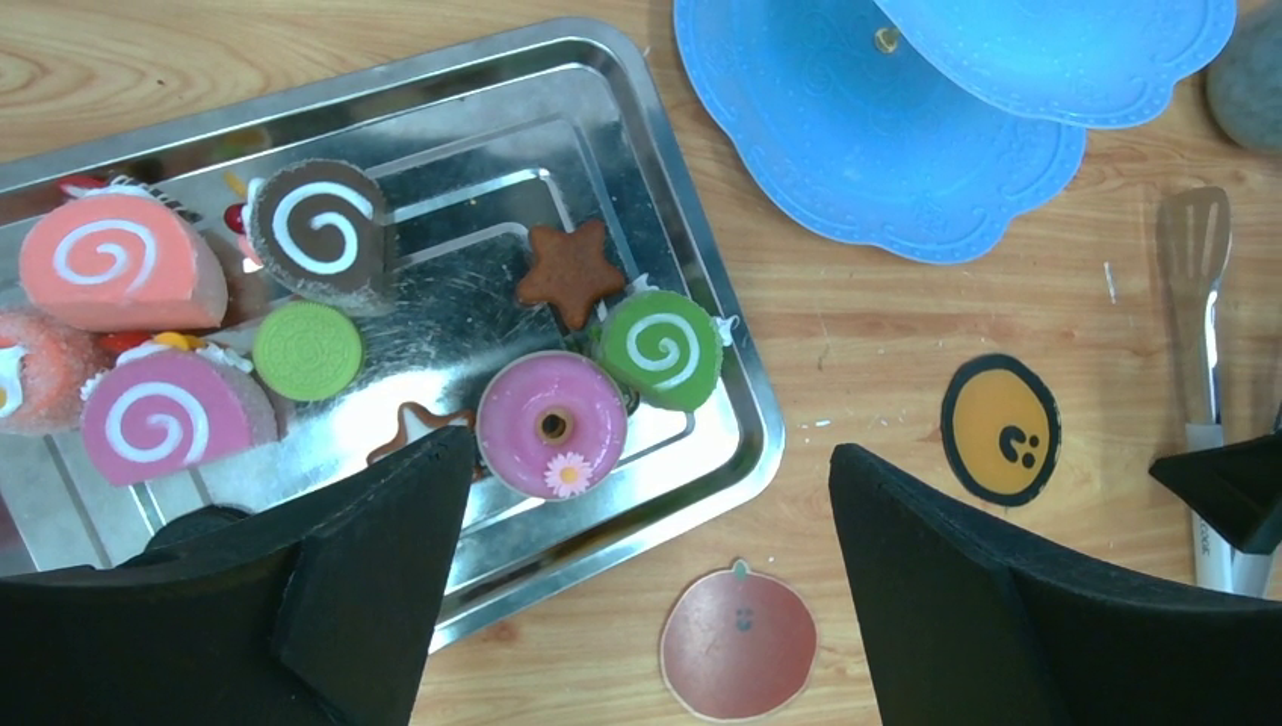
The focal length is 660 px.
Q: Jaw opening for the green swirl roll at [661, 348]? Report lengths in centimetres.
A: 5.8 cm
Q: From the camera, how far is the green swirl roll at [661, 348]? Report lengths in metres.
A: 0.300 m
